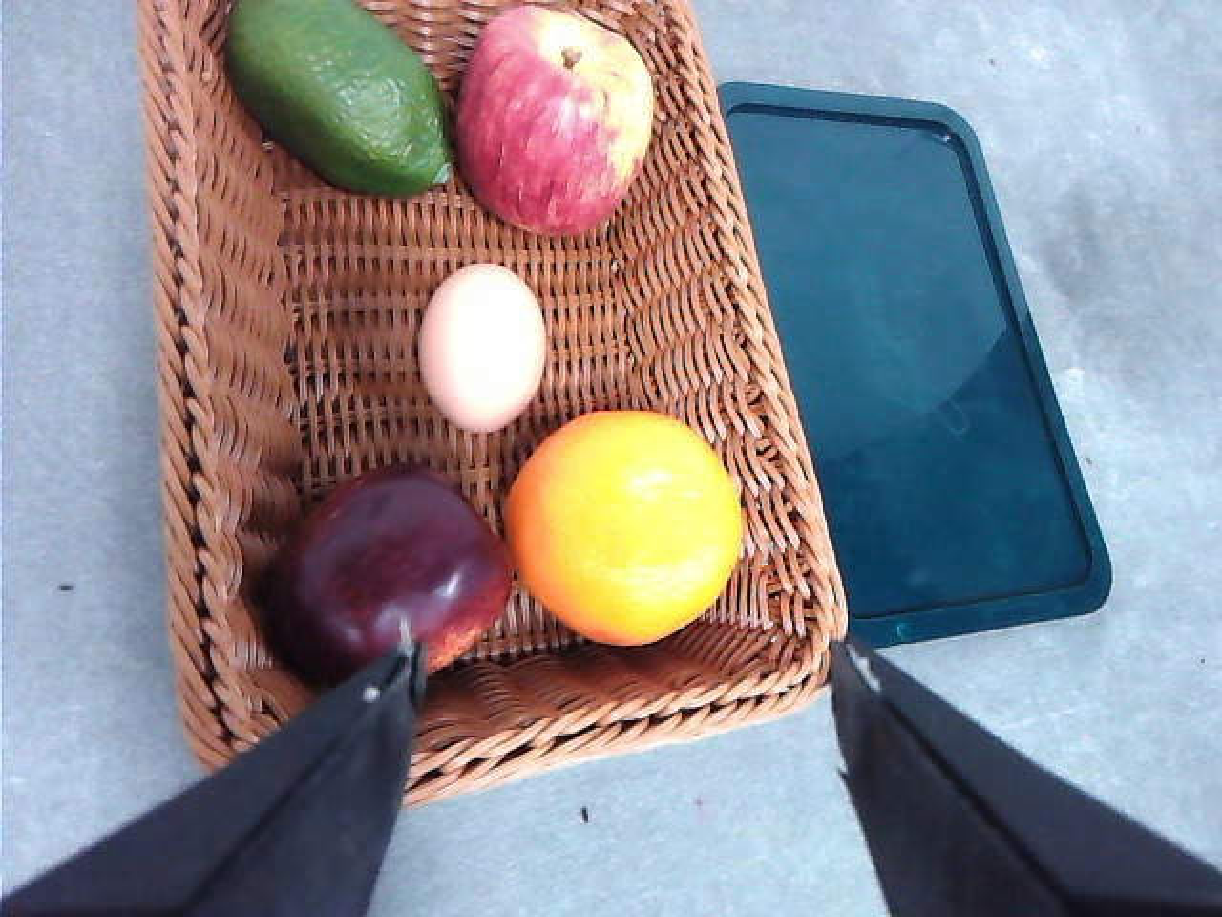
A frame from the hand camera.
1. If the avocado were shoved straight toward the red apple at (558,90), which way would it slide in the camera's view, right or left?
right
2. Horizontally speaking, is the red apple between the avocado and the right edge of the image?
yes
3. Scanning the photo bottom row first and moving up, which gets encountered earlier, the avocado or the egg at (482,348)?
the egg
